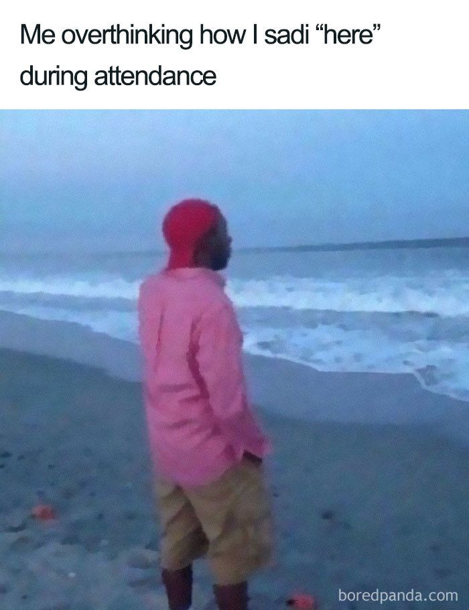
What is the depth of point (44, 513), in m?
2.363
